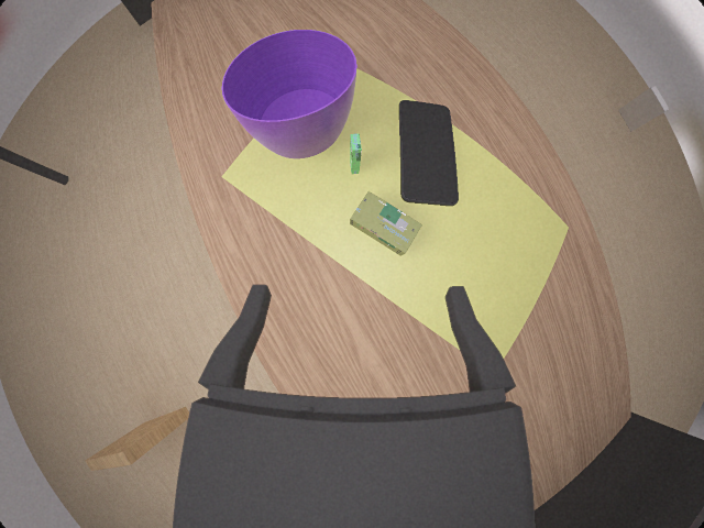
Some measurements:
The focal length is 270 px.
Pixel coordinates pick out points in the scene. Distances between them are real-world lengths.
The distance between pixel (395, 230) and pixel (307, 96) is 21.4cm.
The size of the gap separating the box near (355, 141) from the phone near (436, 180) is 4.9cm.
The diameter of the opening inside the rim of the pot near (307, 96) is 13.0cm.
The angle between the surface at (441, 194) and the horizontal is 0°.
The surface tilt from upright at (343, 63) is 3°.
